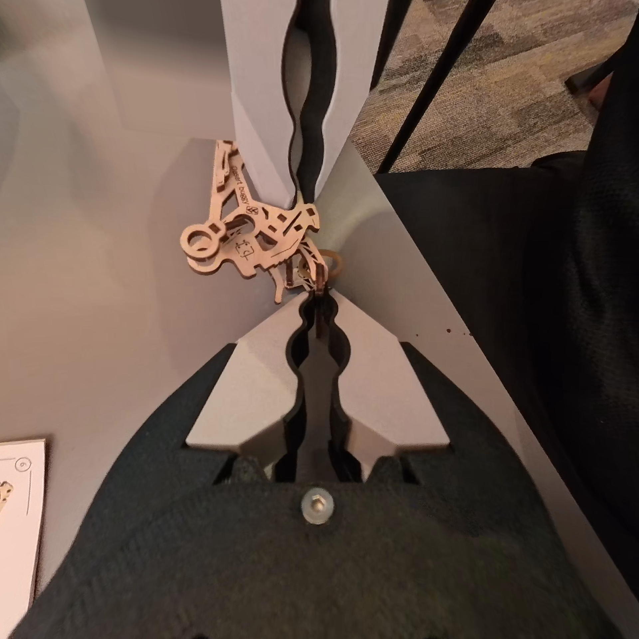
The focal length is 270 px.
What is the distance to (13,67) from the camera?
0.156 metres

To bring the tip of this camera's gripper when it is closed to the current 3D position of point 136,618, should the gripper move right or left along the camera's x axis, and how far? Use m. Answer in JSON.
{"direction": "left", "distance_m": 0.026}

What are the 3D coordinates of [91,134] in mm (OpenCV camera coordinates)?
(-134, -109, 157)

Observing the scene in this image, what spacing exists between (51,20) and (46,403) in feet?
0.755

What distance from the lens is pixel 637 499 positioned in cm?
15.5

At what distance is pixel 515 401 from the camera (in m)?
0.179

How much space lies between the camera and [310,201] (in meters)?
0.130

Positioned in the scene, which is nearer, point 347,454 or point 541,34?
point 347,454

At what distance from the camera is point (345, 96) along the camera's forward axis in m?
0.105

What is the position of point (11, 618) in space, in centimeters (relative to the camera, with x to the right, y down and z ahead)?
(-12.9, 12.5, 11.2)

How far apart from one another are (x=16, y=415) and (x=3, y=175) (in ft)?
0.416

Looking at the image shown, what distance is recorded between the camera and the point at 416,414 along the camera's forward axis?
0.230 feet

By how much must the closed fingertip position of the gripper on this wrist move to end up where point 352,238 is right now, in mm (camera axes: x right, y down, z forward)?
(22, -38, 25)

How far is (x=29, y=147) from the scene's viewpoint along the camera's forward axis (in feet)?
0.491

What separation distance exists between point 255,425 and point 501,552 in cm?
5.3

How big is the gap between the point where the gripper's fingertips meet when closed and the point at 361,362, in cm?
7.3

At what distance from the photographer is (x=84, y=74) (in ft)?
0.534

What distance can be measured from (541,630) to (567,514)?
0.200 m

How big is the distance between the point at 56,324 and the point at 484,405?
0.817ft

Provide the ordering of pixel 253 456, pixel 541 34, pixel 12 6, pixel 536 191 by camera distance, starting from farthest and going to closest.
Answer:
pixel 541 34 > pixel 536 191 > pixel 12 6 > pixel 253 456

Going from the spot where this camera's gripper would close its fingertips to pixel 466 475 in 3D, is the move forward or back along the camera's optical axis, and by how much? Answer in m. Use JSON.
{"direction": "back", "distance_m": 0.094}

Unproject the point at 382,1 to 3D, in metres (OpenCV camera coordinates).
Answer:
(0.022, -0.109, 0.091)

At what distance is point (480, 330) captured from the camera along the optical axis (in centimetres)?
18.6

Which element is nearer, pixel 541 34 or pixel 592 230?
pixel 592 230

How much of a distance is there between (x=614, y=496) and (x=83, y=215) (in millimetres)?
353

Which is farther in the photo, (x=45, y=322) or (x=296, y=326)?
(x=45, y=322)

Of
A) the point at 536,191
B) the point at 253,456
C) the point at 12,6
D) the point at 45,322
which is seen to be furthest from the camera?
the point at 536,191
